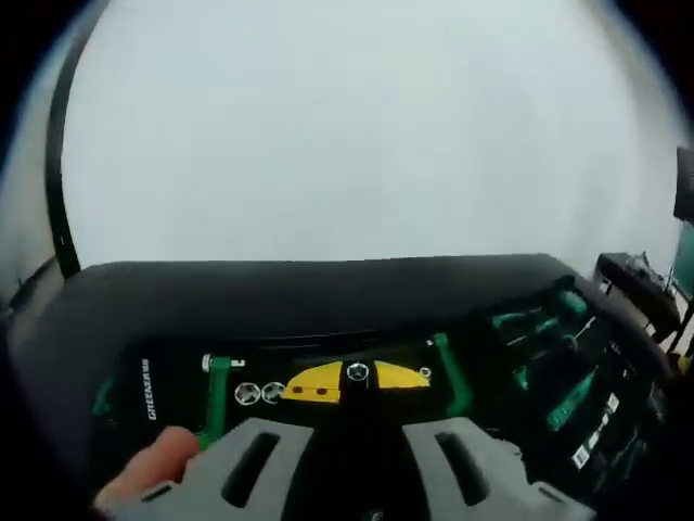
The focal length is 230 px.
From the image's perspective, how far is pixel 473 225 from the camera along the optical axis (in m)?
0.389

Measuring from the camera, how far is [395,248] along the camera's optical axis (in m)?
0.378

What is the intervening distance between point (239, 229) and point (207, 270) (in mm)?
79

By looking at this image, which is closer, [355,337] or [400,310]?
[355,337]

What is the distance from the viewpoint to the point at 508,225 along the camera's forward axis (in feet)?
1.333

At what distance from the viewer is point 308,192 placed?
31.4 cm

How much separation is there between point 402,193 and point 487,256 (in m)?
0.229

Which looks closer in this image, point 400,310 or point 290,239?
point 400,310

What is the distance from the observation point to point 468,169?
1.110 ft

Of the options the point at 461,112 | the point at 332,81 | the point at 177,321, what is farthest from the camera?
the point at 461,112

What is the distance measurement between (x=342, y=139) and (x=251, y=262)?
8.88 inches

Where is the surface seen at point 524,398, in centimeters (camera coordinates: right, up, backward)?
(12.2, -9.8, -10.5)

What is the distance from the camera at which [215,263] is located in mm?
315

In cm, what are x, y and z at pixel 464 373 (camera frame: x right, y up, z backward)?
(8.2, -8.2, -13.7)

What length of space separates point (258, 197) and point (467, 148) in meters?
0.345

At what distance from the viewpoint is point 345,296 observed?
0.237 metres

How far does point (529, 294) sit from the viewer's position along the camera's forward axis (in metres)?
0.233
